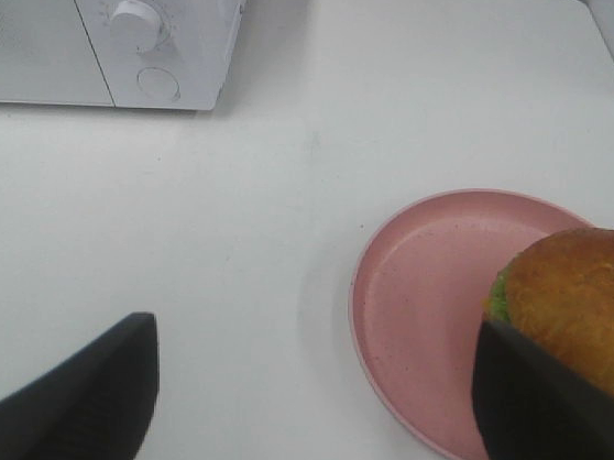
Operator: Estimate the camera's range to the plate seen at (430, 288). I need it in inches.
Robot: Around 15.7 inches.
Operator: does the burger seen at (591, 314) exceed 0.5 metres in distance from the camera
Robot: Nope
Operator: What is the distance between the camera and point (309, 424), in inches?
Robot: About 13.5 inches from the camera.
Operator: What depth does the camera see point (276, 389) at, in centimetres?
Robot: Estimated at 35.6 centimetres.
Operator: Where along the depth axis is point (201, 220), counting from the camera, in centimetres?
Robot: 44.0 centimetres or so.
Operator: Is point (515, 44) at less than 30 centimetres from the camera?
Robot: Nope
